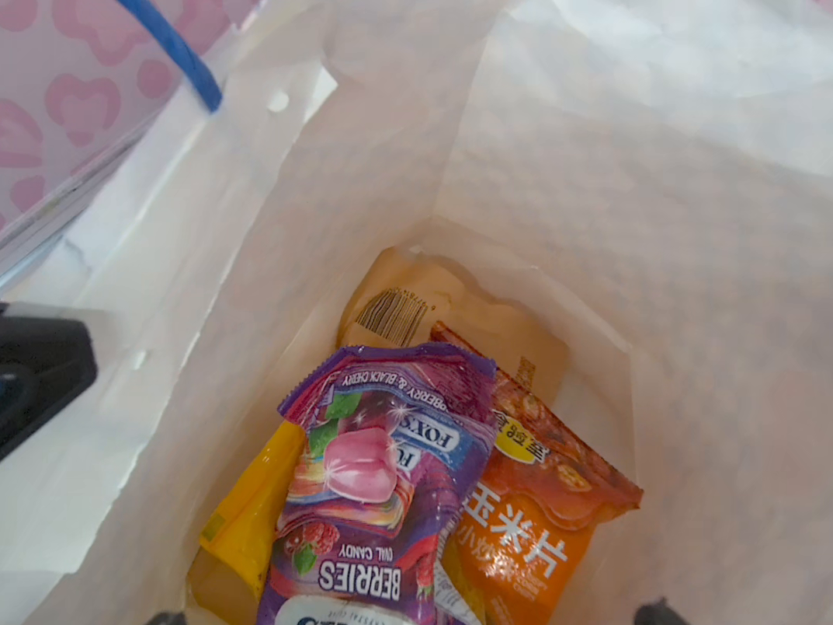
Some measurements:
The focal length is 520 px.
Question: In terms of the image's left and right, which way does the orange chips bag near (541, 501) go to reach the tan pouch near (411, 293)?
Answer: left

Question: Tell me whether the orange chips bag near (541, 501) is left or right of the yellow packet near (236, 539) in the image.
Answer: right

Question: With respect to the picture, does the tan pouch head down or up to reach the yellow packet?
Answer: down

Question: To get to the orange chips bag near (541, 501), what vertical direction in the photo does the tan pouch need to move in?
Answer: down

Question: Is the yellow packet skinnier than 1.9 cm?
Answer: No.

